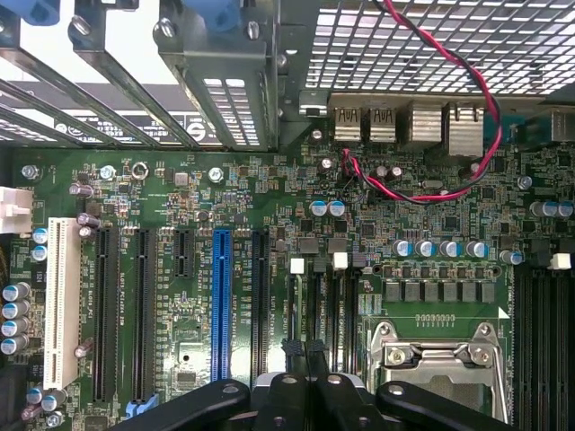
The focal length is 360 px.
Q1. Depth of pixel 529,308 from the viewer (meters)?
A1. The camera sees pixel 529,308 at a depth of 0.194 meters.

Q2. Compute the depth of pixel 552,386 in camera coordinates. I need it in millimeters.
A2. From where the picture was taken, pixel 552,386 is about 193 millimeters away.

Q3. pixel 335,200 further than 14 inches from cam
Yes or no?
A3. no

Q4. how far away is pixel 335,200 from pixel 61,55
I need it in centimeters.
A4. Between pixel 61,55 and pixel 335,200, the distance is 13.9 centimeters.

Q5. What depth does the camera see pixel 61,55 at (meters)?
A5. Pixel 61,55 appears at a camera distance of 0.091 meters.

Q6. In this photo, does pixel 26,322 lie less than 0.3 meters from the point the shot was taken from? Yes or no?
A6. yes

